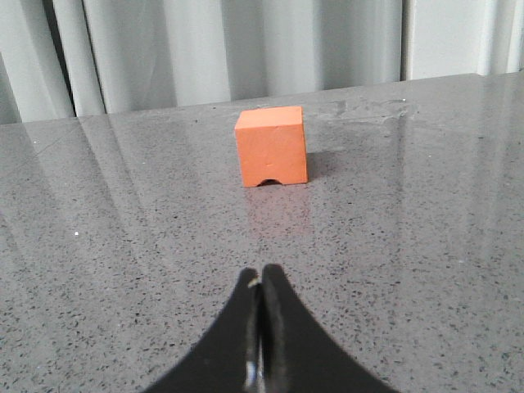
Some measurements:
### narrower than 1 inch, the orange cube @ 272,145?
no

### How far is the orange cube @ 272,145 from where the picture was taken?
355 millimetres

